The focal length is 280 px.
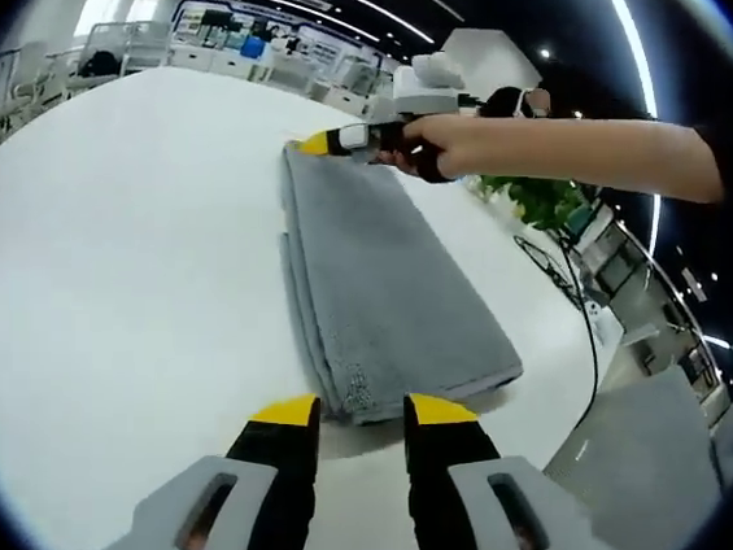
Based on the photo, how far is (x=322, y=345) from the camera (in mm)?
147

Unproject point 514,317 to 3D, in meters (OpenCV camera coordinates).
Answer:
(0.195, 0.056, 0.324)

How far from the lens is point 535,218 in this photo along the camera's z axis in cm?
70.1

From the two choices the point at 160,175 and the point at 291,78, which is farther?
the point at 291,78

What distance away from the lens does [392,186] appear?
366 mm

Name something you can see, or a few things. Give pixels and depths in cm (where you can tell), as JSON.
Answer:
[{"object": "cable", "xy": [593, 340]}, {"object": "green plant", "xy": [539, 196], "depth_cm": 68.3}, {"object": "white table", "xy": [123, 241]}, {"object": "grey towel", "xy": [383, 283], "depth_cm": 20.0}]

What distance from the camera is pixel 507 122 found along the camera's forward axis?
182mm

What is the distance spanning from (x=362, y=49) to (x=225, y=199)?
6847 millimetres

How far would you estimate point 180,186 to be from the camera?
198mm

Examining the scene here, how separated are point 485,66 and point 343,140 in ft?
11.888

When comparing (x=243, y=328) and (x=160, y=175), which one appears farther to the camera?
(x=160, y=175)

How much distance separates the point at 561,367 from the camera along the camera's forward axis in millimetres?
296

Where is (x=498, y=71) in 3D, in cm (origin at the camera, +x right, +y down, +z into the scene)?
(162.9, -253.5, 243.3)

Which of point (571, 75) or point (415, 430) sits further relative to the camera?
point (571, 75)

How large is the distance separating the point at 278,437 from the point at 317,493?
2.06 inches

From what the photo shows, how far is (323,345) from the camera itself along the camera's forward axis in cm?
14.4

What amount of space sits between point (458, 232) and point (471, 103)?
24.9 cm

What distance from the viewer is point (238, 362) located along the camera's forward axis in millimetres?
126
